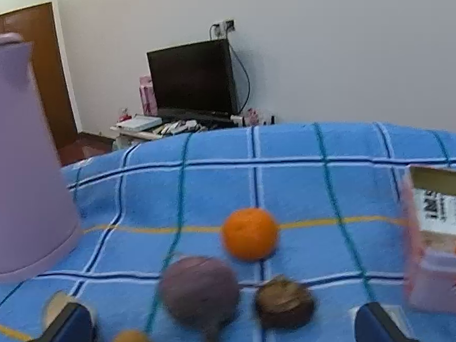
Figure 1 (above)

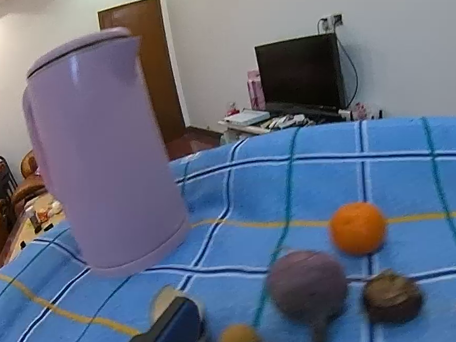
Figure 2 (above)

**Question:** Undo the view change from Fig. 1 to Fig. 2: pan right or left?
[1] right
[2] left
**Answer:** 1

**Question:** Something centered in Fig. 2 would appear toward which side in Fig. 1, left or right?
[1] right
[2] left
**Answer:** 2

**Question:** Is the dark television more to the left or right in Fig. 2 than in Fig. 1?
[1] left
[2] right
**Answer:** 2

